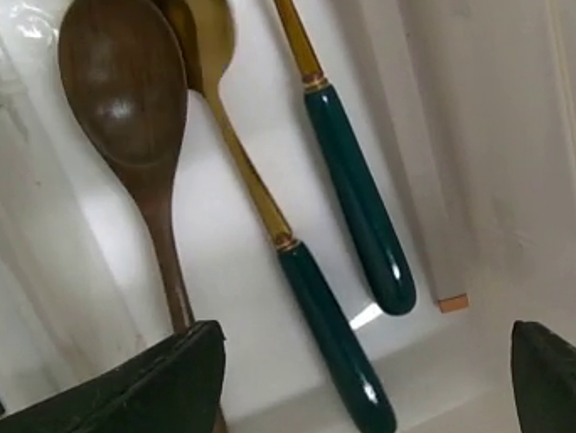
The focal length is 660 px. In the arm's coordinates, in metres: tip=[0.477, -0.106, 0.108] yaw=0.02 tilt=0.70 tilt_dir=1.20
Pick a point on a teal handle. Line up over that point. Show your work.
Teal handle: at (386, 268)
Spot straight below the gripper: (303, 258)
Offset right in the image ≈ 0.028 m
Offset up in the image ≈ -0.005 m
Image right, in the arm's axes = (cos(yaw), sin(yaw)) = (cos(0.02), sin(0.02)) = (1.000, 0.020)
Image up, in the arm's axes = (-sin(yaw), cos(yaw)) = (-0.020, 1.000)
Move = offset right * image right + offset up * image up = 0.028 * (1.000, 0.020) + (-0.005) * (-0.020, 1.000) = (0.028, -0.004) m
Target = tip + move = (0.477, -0.106) + (0.028, -0.004) = (0.505, -0.110) m
Length of the move = sqrt(0.028^2 + (-0.004)^2) = 0.028 m
Already lined up (within 0.02 m)? 0.028 >= 0.02, so no
